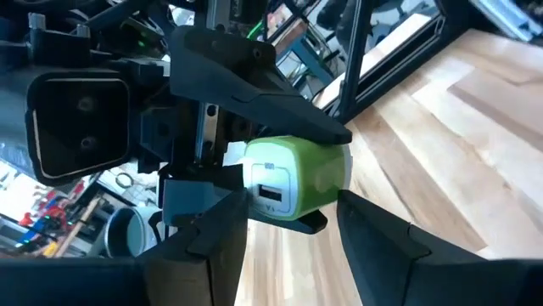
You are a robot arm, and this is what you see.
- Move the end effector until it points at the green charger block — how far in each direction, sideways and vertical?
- 0.1in to the left, 0.8in up
